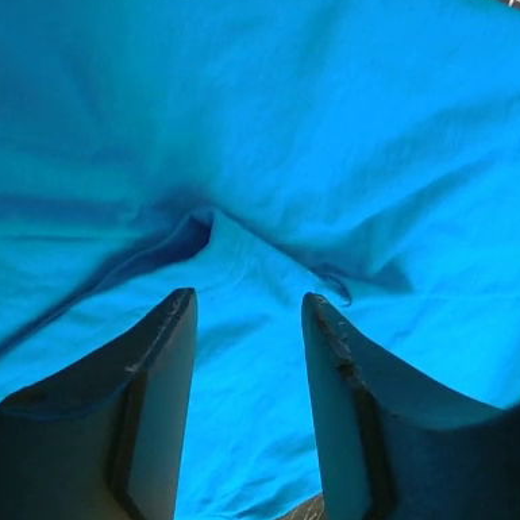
For the fingers to line up with the blue cloth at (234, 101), the hand should shift 0.2 inches left.
For the fingertips to be even with the blue cloth, the arm must advance 2.4 inches.
